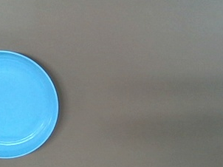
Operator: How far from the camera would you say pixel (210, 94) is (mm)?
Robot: 554 mm
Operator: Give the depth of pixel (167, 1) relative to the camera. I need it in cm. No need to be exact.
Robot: 51 cm
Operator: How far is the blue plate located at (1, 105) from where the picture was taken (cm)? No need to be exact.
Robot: 51 cm
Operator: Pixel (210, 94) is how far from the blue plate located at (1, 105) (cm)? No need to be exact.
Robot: 39 cm
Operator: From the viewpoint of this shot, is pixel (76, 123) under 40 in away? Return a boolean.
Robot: true
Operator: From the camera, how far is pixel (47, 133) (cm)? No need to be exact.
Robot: 51 cm
